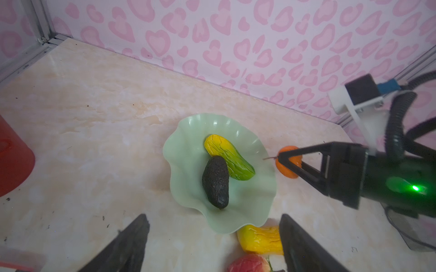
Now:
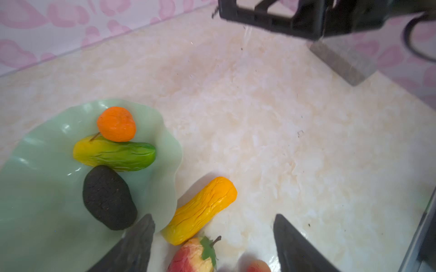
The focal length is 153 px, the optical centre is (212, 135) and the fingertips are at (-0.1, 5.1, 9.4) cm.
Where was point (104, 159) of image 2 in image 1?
[227, 155]
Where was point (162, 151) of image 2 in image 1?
[258, 180]
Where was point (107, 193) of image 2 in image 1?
[225, 176]
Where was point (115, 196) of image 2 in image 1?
[227, 182]
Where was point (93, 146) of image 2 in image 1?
[225, 144]
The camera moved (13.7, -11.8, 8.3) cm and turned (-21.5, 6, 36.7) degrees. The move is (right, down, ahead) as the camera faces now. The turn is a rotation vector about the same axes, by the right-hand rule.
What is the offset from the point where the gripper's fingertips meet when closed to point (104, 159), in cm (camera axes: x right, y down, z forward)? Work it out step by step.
In image 1: (227, 155)
Lens distortion: small
With the camera's turn undone = (227, 155) rotated by (21.5, -6, -36.7) degrees = (203, 92)
Shift in x = 203 − 104 = 99 px
Pixels from centre = 203 − 212 = -9 px
Depth = (focal length × move right − pixels from centre × move ahead) ÷ shift = (153 × 13.7 − (-9) × 8.3) ÷ 99 = (2096.1 − (-74.7)) ÷ 99 = 2170.8 ÷ 99 = 21.9 cm
Right of the camera ≈ -15.5 cm
Down from the camera ≈ 3.2 cm
Offset = (right, down, depth) − fingertips = (-15.5, 3.2, 21.9) − (-0.1, 5.1, 9.4) = (-15.4, -1.9, 12.5) cm
Between the fingers? no
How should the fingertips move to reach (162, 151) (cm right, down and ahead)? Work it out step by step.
In image 1: (258, 180)
Lens distortion: small
With the camera's turn undone = (258, 180) rotated by (21.5, -6, -36.7) degrees = (241, 95)
Shift in x = 241 − 162 = 79 px
Pixels from centre = 241 − 212 = 29 px
Depth = (focal length × move right − pixels from centre × move ahead) ÷ shift = (153 × 13.7 − 29 × 8.3) ÷ 79 = (2096.1 − 240.7) ÷ 79 = 1855.4 ÷ 79 = 23.5 cm
Right of the camera ≈ -7.7 cm
Down from the camera ≈ 2.2 cm
Offset = (right, down, depth) − fingertips = (-7.7, 2.2, 23.5) − (-0.1, 5.1, 9.4) = (-7.6, -2.9, 14.1) cm
Between the fingers? no
